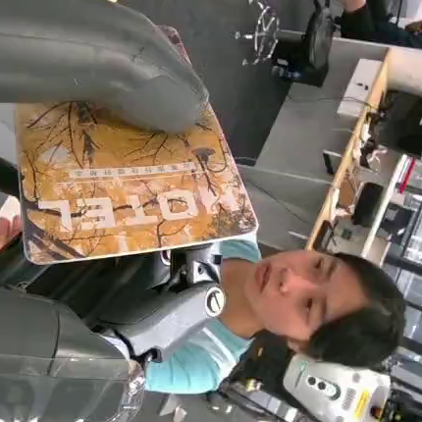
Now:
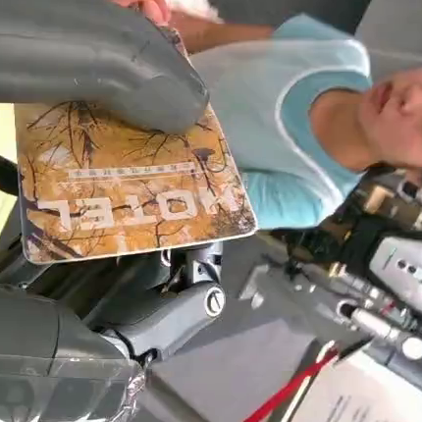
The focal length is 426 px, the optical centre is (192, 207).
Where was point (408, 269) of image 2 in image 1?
[318, 385]
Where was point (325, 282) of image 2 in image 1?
[242, 401]
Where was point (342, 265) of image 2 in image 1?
[257, 382]
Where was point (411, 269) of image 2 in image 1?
[321, 385]
